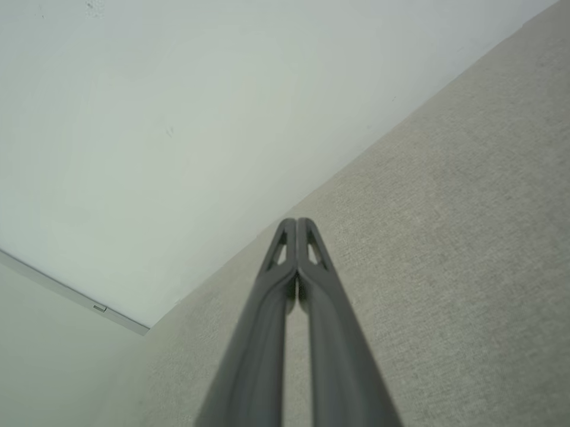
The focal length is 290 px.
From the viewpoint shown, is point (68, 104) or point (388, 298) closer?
point (388, 298)

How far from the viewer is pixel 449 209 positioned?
235 millimetres

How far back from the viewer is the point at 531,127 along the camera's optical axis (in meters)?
0.224

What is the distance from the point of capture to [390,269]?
24.0 cm

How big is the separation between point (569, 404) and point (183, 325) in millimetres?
527

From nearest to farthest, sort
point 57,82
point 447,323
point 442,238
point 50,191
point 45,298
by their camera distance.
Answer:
1. point 447,323
2. point 442,238
3. point 57,82
4. point 50,191
5. point 45,298

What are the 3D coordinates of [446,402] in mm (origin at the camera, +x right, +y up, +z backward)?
(90, -106, -158)

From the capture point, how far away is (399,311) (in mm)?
210

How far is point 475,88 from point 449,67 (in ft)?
0.827

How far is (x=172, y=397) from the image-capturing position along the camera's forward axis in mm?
383

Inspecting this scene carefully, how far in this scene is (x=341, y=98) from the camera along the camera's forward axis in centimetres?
56.8

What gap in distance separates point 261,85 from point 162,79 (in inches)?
7.80

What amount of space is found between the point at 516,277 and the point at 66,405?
1.051m

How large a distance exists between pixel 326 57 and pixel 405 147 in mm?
286

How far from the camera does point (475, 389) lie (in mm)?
152

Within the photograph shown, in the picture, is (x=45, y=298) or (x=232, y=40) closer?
(x=232, y=40)

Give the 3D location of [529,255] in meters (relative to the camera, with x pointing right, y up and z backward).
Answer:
(0.149, -0.026, -0.169)

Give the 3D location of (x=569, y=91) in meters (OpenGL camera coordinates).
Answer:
(0.231, 0.099, -0.219)

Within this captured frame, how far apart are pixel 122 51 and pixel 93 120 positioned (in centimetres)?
16.7

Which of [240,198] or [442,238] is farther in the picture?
[240,198]

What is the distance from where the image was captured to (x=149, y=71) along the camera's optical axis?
57.1 cm

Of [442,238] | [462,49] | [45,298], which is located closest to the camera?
[442,238]

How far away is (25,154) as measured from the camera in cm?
68.7
